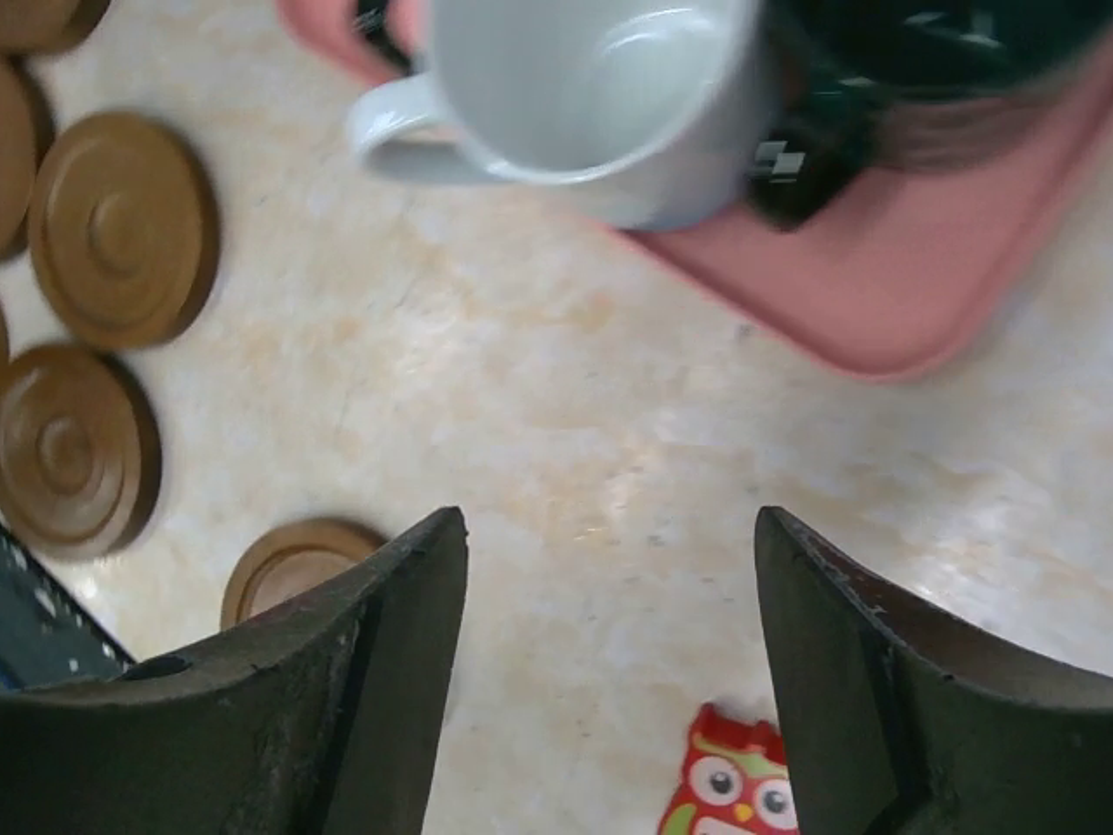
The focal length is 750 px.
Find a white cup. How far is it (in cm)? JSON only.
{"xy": [600, 100], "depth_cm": 26.2}
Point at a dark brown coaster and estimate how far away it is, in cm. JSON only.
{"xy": [73, 461], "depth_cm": 36.6}
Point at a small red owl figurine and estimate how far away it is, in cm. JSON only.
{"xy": [734, 795], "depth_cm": 26.1}
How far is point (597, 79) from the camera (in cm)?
25.8
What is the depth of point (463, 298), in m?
0.30
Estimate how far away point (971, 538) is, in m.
0.25
